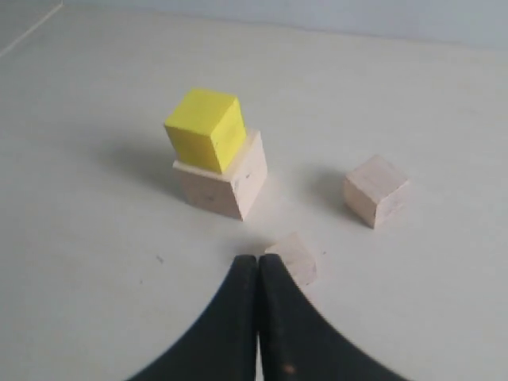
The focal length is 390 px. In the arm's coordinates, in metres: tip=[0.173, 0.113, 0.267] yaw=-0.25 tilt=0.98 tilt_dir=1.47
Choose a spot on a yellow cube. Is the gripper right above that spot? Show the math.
Yellow cube: pixel (205, 128)
Where the gripper would land: below the picture
Error right in the picture ~ -0.085 m
Error up in the picture ~ 0.224 m
Picture right, in the arm's axes = (cos(yaw), sin(yaw)) = (cos(-0.25), sin(-0.25)) = (0.969, -0.247)
Picture up, in the arm's axes = (-sin(yaw), cos(yaw)) = (0.247, 0.969)
Move = error right * picture right + error up * picture up = -0.085 * (0.969, -0.247) + 0.224 * (0.247, 0.969) = (-0.027, 0.238) m
New position = tip + move = (0.173, 0.113) + (-0.027, 0.238) = (0.146, 0.351) m
Distance to move = sqrt((-0.027)**2 + 0.238**2) = 0.240 m
Lined up (within 0.02 m)? 0.240 >= 0.02, so no
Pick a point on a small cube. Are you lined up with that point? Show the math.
Small cube: pixel (376, 186)
Where the gripper would land: below the picture
Error right in the picture ~ 0.085 m
Error up in the picture ~ 0.193 m
Picture right, in the arm's axes = (cos(yaw), sin(yaw)) = (cos(-0.25), sin(-0.25)) = (0.969, -0.247)
Picture up, in the arm's axes = (-sin(yaw), cos(yaw)) = (0.247, 0.969)
Move = error right * picture right + error up * picture up = 0.085 * (0.969, -0.247) + 0.193 * (0.247, 0.969) = (0.130, 0.166) m
New position = tip + move = (0.173, 0.113) + (0.130, 0.166) = (0.303, 0.279) m
Distance to move = sqrt(0.130**2 + 0.166**2) = 0.211 m
Lined up (within 0.02 m)? 0.211 >= 0.02, so no
